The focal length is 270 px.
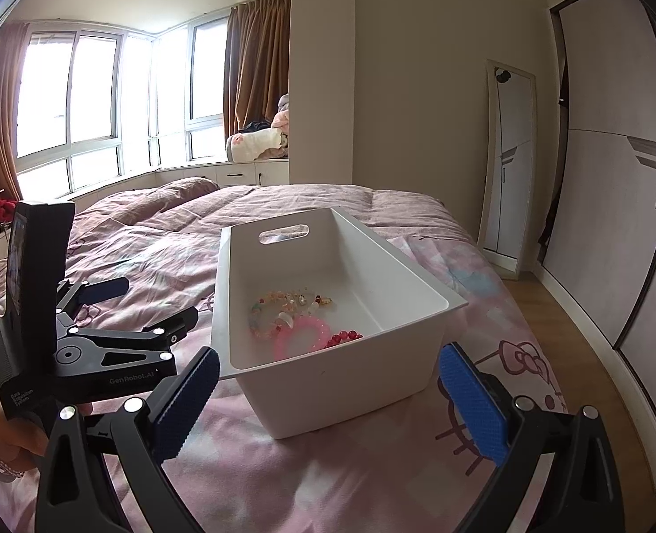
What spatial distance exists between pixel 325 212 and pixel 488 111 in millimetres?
1552

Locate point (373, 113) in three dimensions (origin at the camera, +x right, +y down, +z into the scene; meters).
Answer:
(0.262, -0.892, 1.399)

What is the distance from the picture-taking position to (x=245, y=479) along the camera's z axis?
6.06 inches

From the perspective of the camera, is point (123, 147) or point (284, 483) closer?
point (284, 483)

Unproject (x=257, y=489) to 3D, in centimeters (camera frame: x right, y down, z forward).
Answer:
(-5.3, 16.6, 14.7)

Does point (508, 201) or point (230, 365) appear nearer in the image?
point (230, 365)

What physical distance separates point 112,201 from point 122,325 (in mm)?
1137

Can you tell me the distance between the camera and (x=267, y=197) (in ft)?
2.970

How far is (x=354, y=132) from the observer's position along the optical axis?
1466 millimetres

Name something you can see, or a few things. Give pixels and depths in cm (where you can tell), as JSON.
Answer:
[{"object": "sliding wardrobe", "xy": [618, 194]}, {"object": "red bead bracelet", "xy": [343, 338]}, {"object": "pink bracelet", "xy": [301, 332]}, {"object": "bed", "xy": [330, 469], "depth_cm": 16.3}, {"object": "pale multicoloured bead bracelet", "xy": [277, 309]}, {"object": "mirror", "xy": [505, 163]}]

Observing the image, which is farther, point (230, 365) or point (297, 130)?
point (297, 130)

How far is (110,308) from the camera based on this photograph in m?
0.347

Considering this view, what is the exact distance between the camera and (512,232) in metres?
1.544

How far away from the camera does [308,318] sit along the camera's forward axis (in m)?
0.335

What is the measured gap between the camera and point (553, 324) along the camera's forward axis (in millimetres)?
1095

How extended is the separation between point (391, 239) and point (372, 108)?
123.2 centimetres

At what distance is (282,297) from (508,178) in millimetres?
1727

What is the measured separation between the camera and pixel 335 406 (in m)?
0.187
